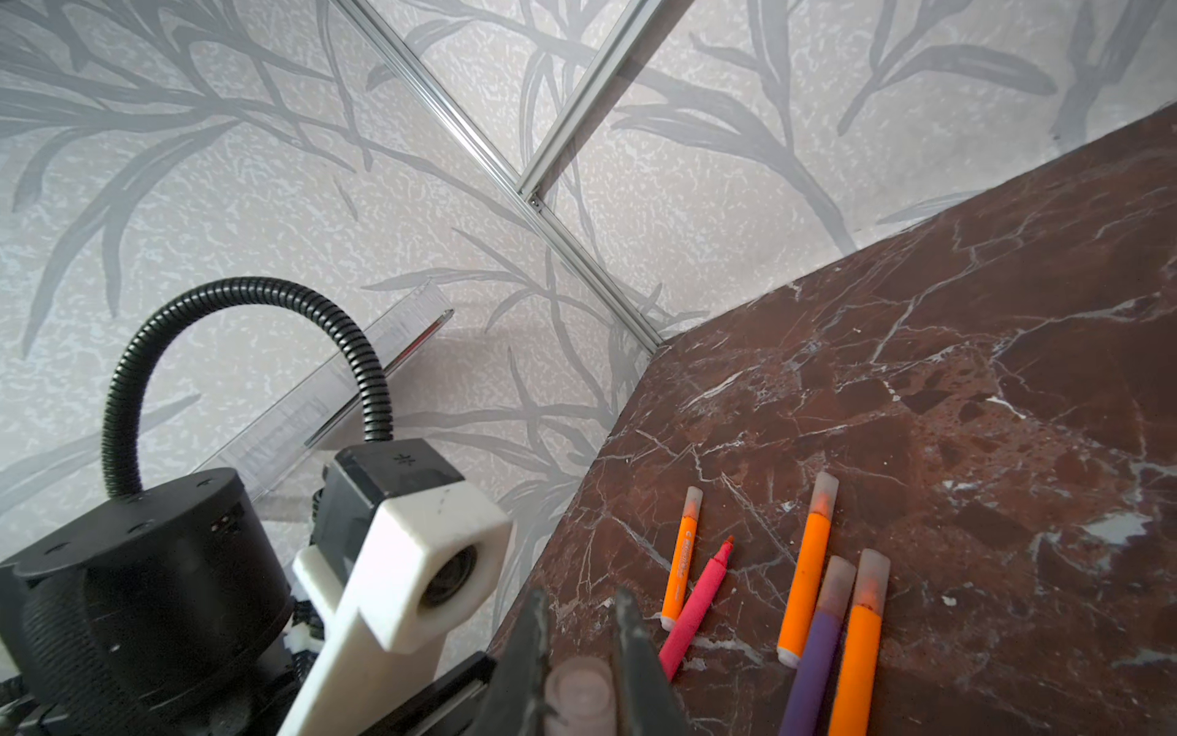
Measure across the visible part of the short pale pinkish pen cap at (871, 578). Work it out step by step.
True span ≈ 3.3 cm
Endpoints: (867, 607), (876, 551)
Span in pixels = sqrt((876 - 867)^2 + (607 - 551)^2) = 57 px
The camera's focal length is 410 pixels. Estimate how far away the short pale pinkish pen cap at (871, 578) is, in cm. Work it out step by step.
Distance = focal length * true span / span in pixels = 410 * 3.3 / 57 = 23.7 cm
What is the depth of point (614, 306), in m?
0.855
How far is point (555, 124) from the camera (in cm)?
65.4
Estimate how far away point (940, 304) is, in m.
0.370
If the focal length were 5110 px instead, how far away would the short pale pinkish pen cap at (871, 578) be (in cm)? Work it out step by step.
Distance = focal length * true span / span in pixels = 5110 * 3.3 / 57 = 295.8 cm
